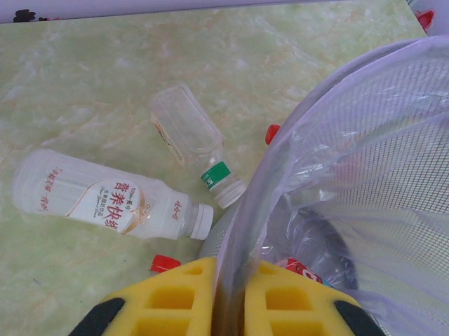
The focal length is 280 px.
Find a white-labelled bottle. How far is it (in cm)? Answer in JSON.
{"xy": [53, 183], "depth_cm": 26.8}
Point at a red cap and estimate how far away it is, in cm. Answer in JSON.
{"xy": [163, 262], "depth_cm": 28.9}
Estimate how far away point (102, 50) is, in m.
0.40
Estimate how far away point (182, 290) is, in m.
0.07
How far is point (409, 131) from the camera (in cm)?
16.5
